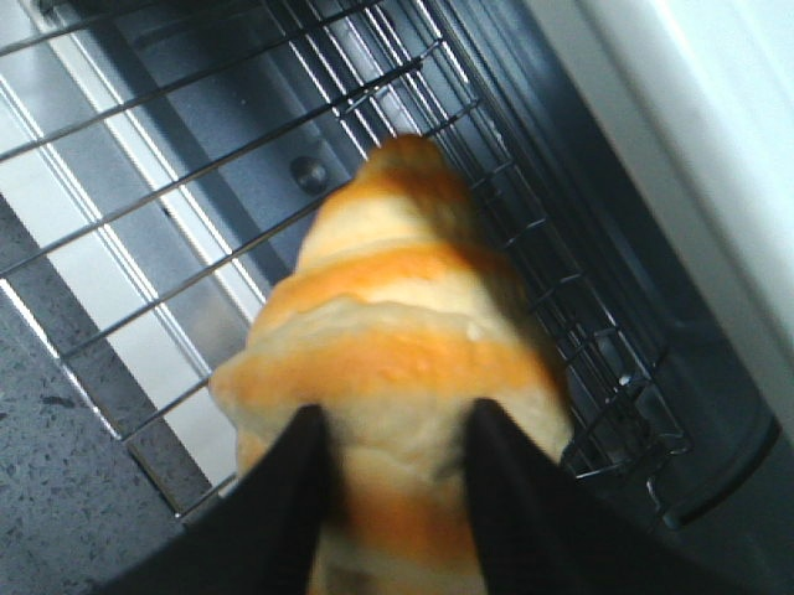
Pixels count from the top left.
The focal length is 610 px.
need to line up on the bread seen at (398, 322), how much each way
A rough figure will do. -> Move 0 cm left and 2 cm up to align with the bread seen at (398, 322).
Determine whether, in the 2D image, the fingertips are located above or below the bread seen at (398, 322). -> The fingertips appear below the bread seen at (398, 322) in the 2D image.
